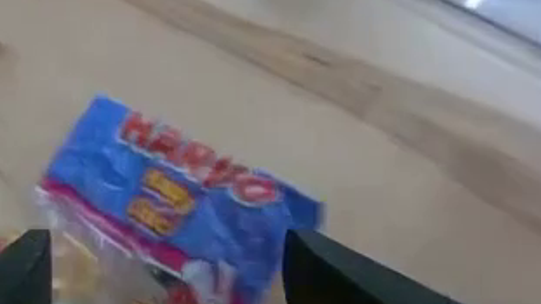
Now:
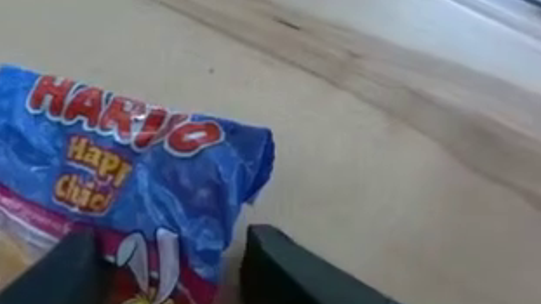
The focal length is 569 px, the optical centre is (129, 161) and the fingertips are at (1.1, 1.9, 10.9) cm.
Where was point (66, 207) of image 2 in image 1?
[135, 224]
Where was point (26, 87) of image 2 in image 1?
[117, 120]
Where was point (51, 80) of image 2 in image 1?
[138, 117]
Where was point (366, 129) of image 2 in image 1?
[380, 153]
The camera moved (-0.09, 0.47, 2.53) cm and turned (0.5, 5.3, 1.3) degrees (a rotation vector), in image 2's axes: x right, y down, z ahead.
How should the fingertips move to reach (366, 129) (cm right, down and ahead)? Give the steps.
Match in image 1: (380, 153)
Lens distortion: small
With the camera's turn undone = (380, 153) rotated by (-0.5, -5.3, -1.3) degrees = (319, 153)
Disparity in x = 319 - 366 = -47 px
Pixels from centre = 319 - 129 = 190 px
Depth = (focal length * move right - pixels from centre * move ahead) / disparity = (569 * (-0.09) - 190 * 2.53) / (-47) = (-51.21 - 480.7) / (-47) = -531.91 / (-47) = 11.3 cm
Right of the camera = (x - centre x) * depth / focal length = (366 - 129) * 11.3 / 569 = 4.7 cm
Down from the camera = (y - centre y) * depth / focal length = (129 - 161) * 11.3 / 569 = -0.6 cm
Offset = (right, down, depth) - fingertips = (4.7, -0.6, 11.3) - (1.1, 1.9, 10.9) = (3.6, -2.5, 0.4) cm
Between the fingers? no
